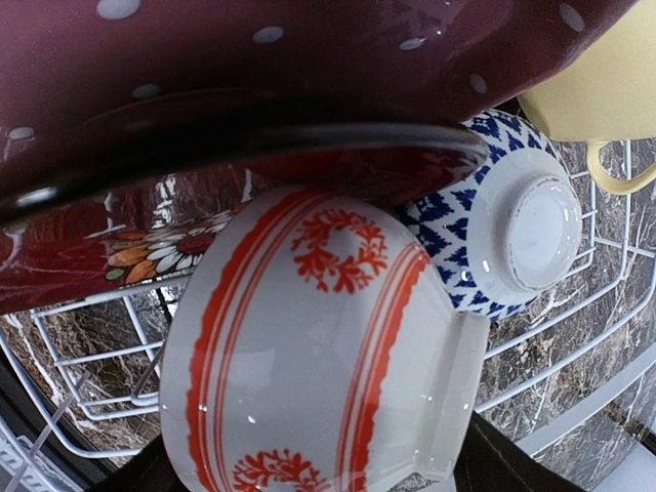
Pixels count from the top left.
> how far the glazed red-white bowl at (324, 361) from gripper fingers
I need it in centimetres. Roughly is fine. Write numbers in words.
five centimetres
